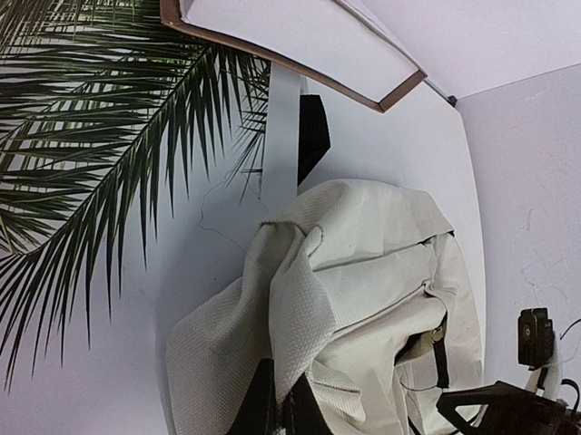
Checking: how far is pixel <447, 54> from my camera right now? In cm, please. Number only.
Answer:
44.3
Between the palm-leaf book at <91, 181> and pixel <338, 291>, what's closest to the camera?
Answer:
palm-leaf book at <91, 181>
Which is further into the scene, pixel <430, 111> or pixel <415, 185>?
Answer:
pixel <430, 111>
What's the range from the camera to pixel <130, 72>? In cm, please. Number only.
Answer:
11.3
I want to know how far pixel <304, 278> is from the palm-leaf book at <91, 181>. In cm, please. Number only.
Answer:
8.6
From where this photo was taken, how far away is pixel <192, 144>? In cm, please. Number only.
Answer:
13.0
